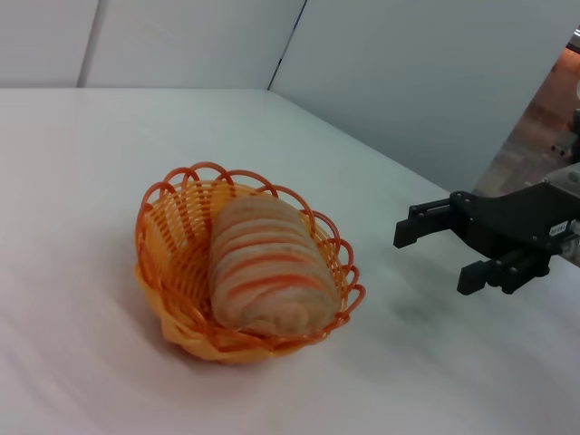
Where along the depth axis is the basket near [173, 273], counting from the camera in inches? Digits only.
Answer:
12.5
